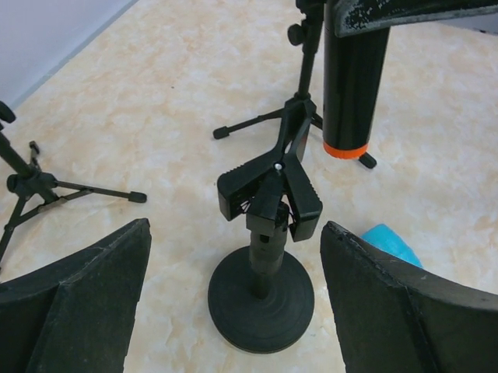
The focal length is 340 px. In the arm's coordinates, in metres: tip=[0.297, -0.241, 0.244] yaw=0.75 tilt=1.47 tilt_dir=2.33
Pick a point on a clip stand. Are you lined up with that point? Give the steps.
Clip stand: at (261, 298)
Spot straight below the gripper: (250, 331)
Error right in the picture ≈ 0.012 m
Error up in the picture ≈ 0.029 m
Picture right, in the arm's axes = (cos(yaw), sin(yaw)) = (cos(0.75), sin(0.75)) = (0.732, 0.682)
Picture up, in the arm's axes = (-sin(yaw), cos(yaw)) = (-0.682, 0.732)
Move = error right × picture right + error up × picture up = 0.012 × (0.732, 0.682) + 0.029 × (-0.682, 0.732) = (-0.011, 0.029) m
Goal = tip + move = (0.297, -0.241) + (-0.011, 0.029) = (0.286, -0.212) m
Length of the move = √((-0.011)² + 0.029²) = 0.031 m
Lined up (within 0.02 m)? 0.031 ≥ 0.02, so no
